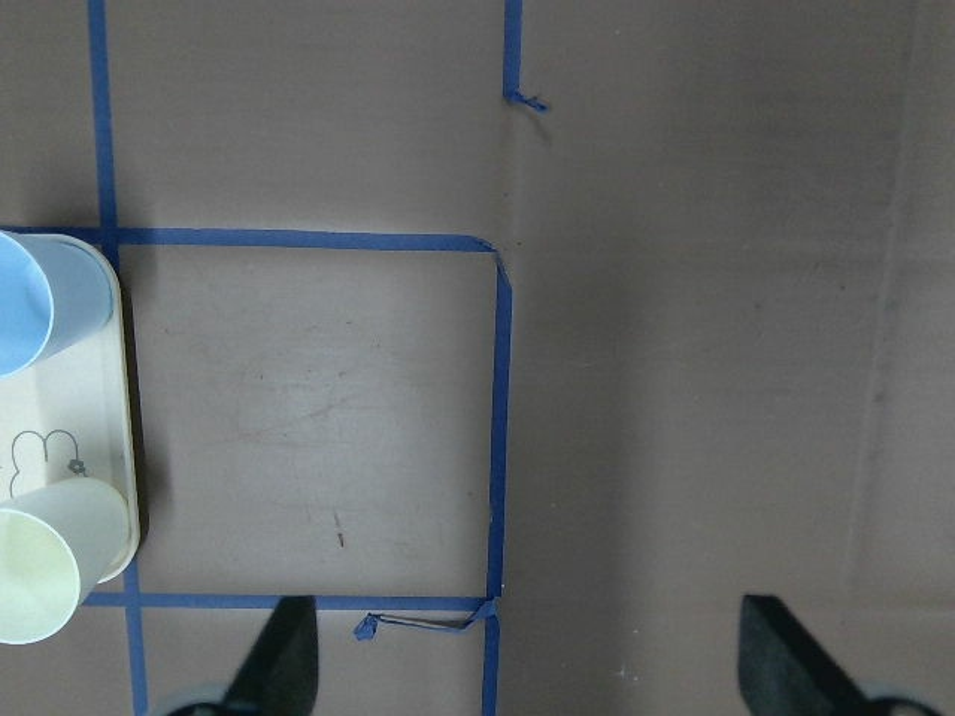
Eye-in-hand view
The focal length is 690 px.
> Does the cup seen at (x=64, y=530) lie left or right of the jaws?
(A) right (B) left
B
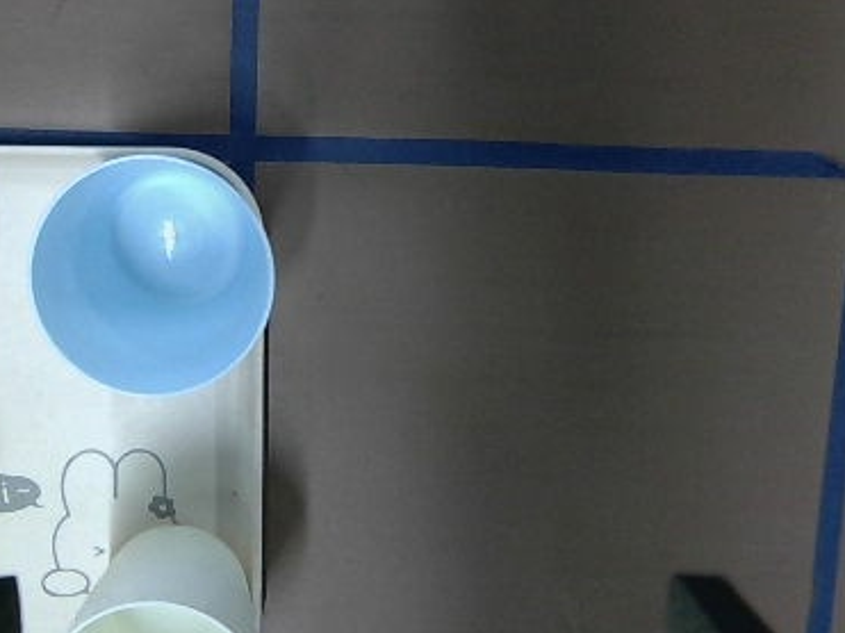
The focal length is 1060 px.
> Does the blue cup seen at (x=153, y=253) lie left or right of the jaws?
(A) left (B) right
A
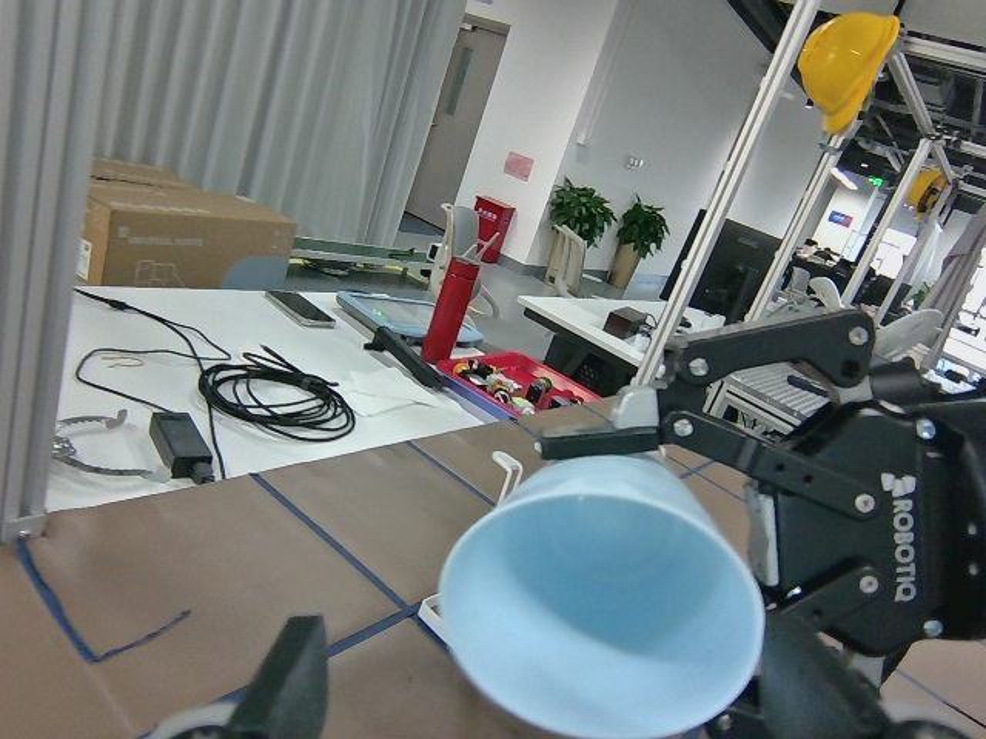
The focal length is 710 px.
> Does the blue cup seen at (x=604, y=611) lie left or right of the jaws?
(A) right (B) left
A
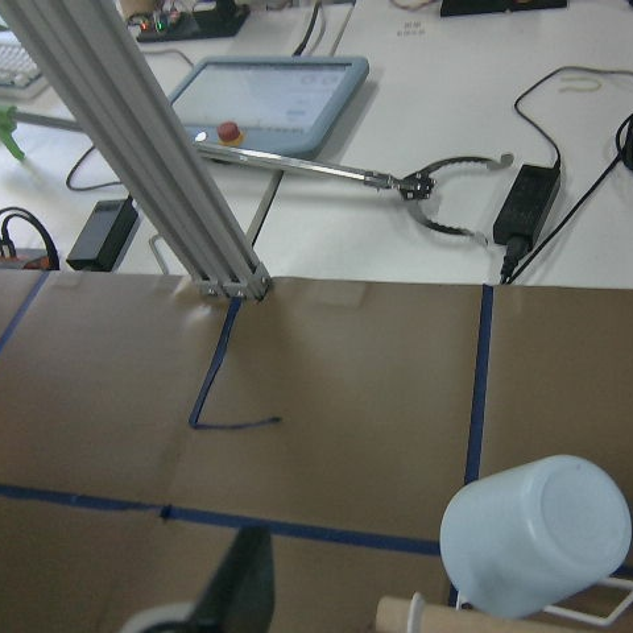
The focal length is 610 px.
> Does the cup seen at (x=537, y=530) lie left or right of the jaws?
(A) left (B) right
B
